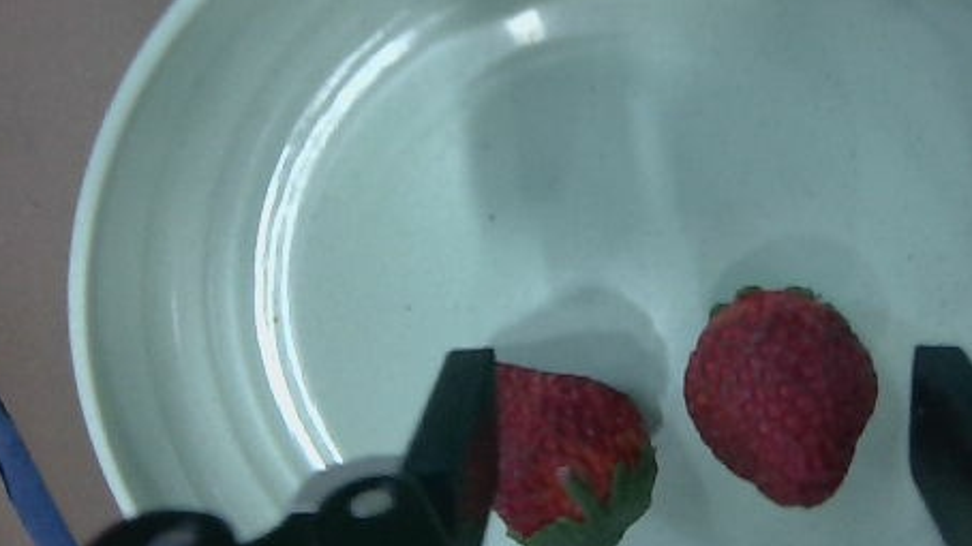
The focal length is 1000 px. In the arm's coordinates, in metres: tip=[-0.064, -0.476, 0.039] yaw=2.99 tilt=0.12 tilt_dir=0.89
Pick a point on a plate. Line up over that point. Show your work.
Plate: at (581, 63)
Spot straight below the gripper: (706, 355)
Offset right in the image ≈ -0.021 m
Offset up in the image ≈ 0.049 m
Image right, in the arm's axes = (cos(yaw), sin(yaw)) = (cos(2.99), sin(2.99)) = (-0.989, 0.151)
Image up, in the arm's axes = (-sin(yaw), cos(yaw)) = (-0.151, -0.989)
Move = offset right · image right + offset up · image up = -0.021 · (-0.989, 0.151) + 0.049 · (-0.151, -0.989) = (0.013, -0.052) m
New position = tip + move = (-0.064, -0.476) + (0.013, -0.052) = (-0.051, -0.528) m
Distance to move = √(0.013² + (-0.052)²) = 0.054 m
Lined up already (within 0.02 m)? 0.054 ≥ 0.02, so no
